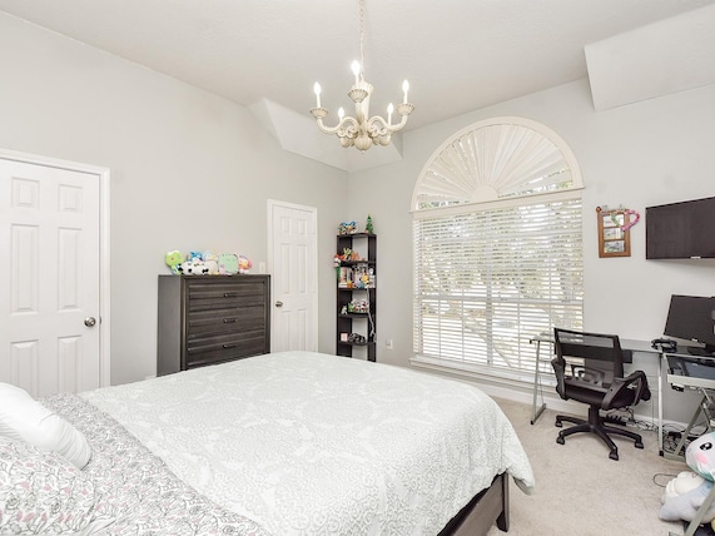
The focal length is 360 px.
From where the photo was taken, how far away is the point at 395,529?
1.08 meters

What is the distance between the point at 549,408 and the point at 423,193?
103 inches

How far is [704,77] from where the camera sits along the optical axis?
2.71m

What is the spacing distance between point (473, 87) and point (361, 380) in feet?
9.69

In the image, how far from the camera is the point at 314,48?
2.88 metres

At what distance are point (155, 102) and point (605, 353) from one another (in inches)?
163

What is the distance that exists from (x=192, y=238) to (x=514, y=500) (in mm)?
3215

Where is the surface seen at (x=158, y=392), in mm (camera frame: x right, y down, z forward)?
(-975, 611, 1806)

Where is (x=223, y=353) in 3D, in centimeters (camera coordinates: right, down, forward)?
(-115, 74, 316)

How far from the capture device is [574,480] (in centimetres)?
226

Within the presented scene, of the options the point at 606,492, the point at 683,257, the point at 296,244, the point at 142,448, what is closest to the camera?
the point at 142,448

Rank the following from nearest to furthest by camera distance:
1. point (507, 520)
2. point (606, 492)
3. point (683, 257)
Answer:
point (507, 520)
point (606, 492)
point (683, 257)

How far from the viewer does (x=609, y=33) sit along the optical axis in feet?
8.70

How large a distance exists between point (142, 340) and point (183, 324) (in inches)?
19.7

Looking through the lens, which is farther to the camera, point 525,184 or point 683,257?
point 525,184

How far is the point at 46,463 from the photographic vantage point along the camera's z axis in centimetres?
85

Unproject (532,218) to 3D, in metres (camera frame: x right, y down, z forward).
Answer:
(1.74, -0.49, 3.56)

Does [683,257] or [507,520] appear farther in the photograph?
[683,257]

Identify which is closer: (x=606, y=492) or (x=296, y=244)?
(x=606, y=492)

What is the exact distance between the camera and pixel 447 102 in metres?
3.73

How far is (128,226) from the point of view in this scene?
3038 millimetres

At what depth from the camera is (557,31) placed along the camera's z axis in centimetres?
265

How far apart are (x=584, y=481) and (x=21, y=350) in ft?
12.5
